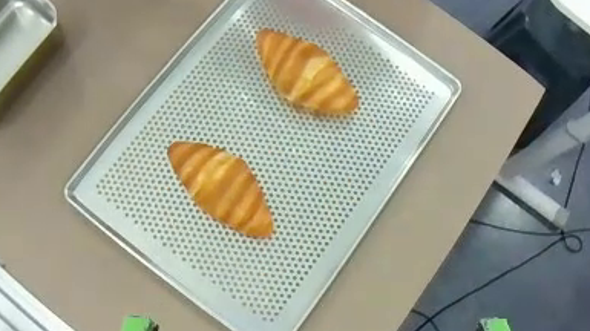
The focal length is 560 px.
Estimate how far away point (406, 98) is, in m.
0.68
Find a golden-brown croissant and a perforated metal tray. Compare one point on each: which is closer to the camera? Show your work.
Golden-brown croissant: at (216, 178), depth ~ 58.2 cm
Perforated metal tray: at (328, 173), depth ~ 64.7 cm
Comparison: 58.2 < 64.7
Answer: golden-brown croissant
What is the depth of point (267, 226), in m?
0.60
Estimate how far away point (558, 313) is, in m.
1.58
